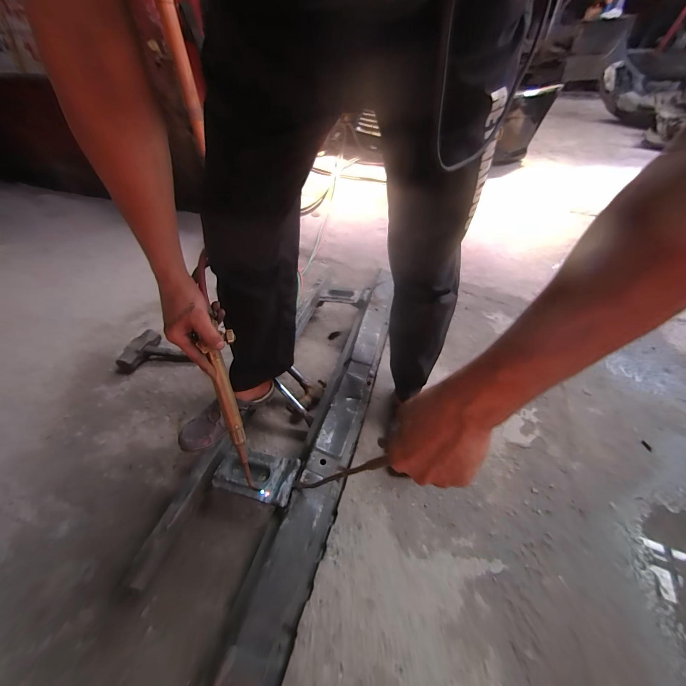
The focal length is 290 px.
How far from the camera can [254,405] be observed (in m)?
0.758

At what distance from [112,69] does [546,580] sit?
1012mm

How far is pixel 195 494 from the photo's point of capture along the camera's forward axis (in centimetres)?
62.9

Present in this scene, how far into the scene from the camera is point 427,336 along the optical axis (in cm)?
62.3

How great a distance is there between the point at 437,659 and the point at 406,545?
16.8 cm

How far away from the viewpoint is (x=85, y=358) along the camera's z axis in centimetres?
102.6

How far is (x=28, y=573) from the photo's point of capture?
0.592 metres

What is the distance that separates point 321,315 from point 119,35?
0.934m

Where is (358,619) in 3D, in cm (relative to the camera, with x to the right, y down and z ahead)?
(2.9, 52.0, 54.9)

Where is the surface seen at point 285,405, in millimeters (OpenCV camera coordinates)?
(-171, 184, 862)

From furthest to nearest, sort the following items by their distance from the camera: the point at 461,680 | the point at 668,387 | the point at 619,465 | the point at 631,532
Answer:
the point at 668,387 → the point at 619,465 → the point at 631,532 → the point at 461,680

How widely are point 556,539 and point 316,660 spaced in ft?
1.772

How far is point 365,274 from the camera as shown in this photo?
53.82 inches

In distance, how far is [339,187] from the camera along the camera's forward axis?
1679mm

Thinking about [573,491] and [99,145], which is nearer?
[99,145]

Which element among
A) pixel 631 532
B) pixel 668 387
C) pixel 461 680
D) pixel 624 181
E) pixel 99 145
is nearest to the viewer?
pixel 99 145

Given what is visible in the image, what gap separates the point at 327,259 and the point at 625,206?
134.2 centimetres

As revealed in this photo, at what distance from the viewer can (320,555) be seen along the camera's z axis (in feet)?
1.929

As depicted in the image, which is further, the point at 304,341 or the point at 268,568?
the point at 304,341

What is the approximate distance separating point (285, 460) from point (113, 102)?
0.616 metres

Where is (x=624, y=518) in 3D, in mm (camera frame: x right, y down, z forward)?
(629, 392, 658)

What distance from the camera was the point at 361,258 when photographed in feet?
4.704

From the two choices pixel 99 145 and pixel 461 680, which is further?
pixel 461 680
